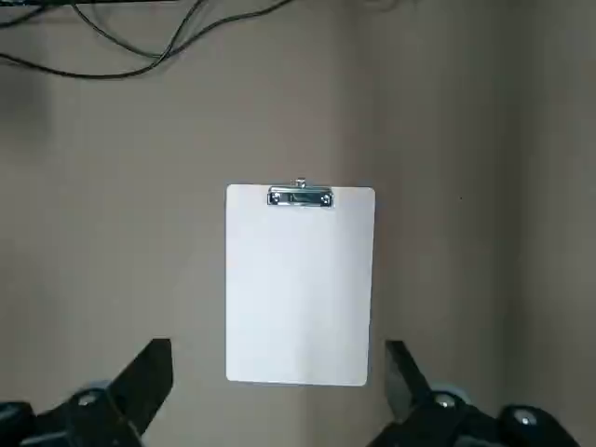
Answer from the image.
(1) Looking at this frame, how far are the fingertips from the sheet @ (301, 284), in centimetres? Roughly is fine. Don't use digits.
Solution: Forty centimetres.
